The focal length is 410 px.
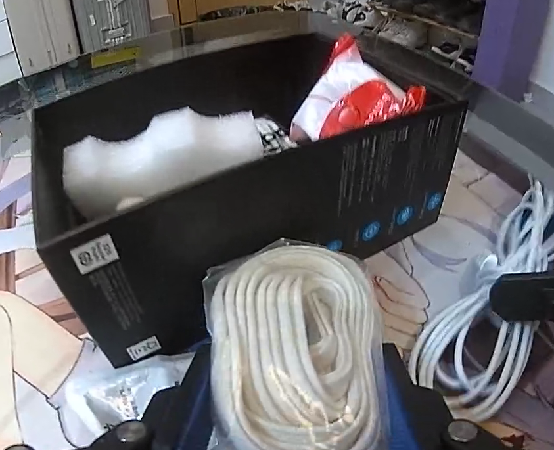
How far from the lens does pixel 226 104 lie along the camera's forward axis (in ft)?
0.676

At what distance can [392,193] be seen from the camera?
0.150 metres

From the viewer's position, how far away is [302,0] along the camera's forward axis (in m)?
2.148

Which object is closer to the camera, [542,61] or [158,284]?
[158,284]

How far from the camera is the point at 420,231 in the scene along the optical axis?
18.1 cm

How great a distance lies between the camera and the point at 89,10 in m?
1.304

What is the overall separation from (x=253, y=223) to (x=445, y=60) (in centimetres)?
147.3

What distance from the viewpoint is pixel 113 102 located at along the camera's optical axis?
0.568 ft

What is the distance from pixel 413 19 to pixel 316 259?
1600mm

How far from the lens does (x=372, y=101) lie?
6.22 inches

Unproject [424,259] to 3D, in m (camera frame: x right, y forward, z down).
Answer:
(0.064, 0.169, 0.015)

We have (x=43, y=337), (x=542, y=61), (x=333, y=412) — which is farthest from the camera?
(x=542, y=61)

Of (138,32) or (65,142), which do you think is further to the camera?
(138,32)

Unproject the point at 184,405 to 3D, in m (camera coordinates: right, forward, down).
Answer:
(-0.022, 0.086, 0.042)

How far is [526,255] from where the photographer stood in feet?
0.465

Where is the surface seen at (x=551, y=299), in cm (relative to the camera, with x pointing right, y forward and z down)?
(9.0, 10.9, 2.3)

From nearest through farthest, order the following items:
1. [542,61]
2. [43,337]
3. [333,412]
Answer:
[333,412], [43,337], [542,61]

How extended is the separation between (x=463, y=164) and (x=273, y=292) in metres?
0.165

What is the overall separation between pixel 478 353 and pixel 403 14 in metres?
1.571

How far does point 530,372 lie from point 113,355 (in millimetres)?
153

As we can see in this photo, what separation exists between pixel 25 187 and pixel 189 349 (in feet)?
0.557

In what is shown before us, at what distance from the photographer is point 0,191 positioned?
0.224m
